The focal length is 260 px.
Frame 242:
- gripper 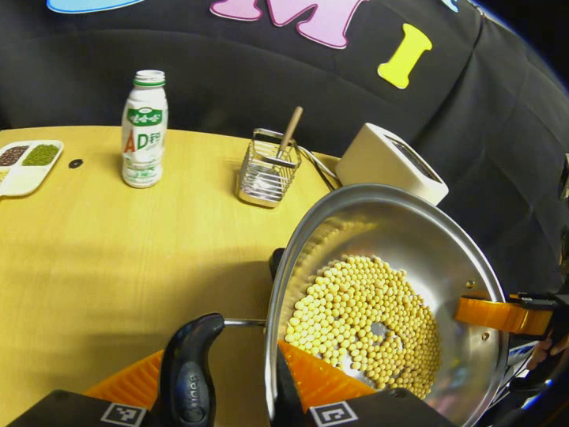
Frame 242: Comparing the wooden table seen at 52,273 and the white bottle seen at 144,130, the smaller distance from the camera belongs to the wooden table.
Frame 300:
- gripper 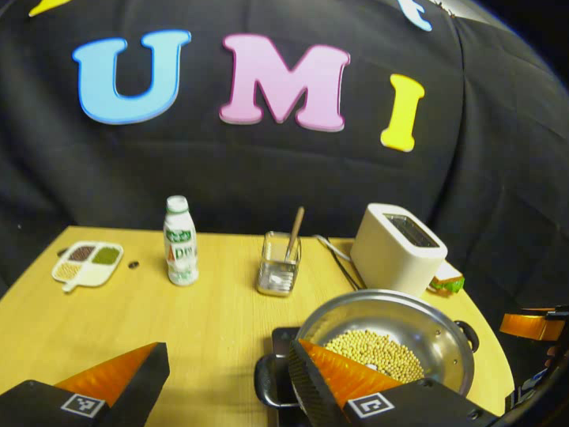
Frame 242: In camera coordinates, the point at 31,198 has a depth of 24 cm.
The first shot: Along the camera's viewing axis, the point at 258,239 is 37 cm out.
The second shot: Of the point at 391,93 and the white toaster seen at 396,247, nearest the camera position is the white toaster seen at 396,247.
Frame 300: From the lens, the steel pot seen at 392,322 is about 36 cm away.
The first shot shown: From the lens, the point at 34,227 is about 21 cm away.
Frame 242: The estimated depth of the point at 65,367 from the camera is 13 cm.
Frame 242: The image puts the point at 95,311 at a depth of 19 cm.
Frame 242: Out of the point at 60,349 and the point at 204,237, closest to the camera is the point at 60,349.
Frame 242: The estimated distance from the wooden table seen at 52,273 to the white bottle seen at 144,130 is 24 cm.
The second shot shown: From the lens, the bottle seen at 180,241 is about 42 cm away.
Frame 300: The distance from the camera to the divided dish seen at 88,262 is 43 cm.
